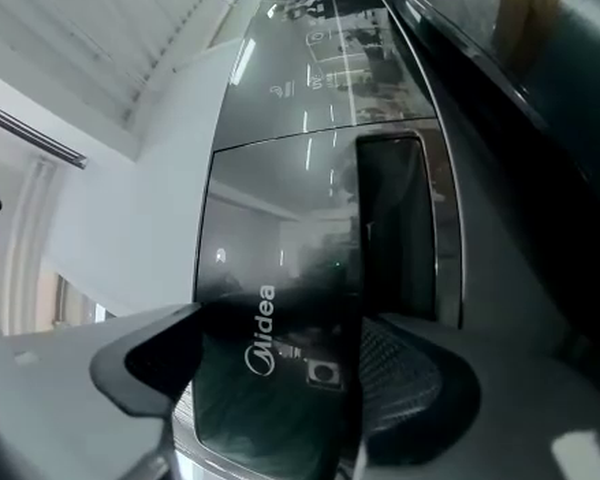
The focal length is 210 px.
- Please report the distance between the lens and pixel [137, 246]. In centimetres, please. Tell me briefly.
- The camera is separated from pixel [137, 246] by 111.6 centimetres.
- camera to pixel [215, 89] distance pls
In centimetres, please. Tell me briefly.
- Pixel [215, 89] appears at a camera distance of 116.9 centimetres.
- From this vantage point, how far off is pixel [107, 125] in centimetres? Tell me briefly.
- Along the camera's viewing axis, pixel [107, 125] is 94.0 centimetres out.
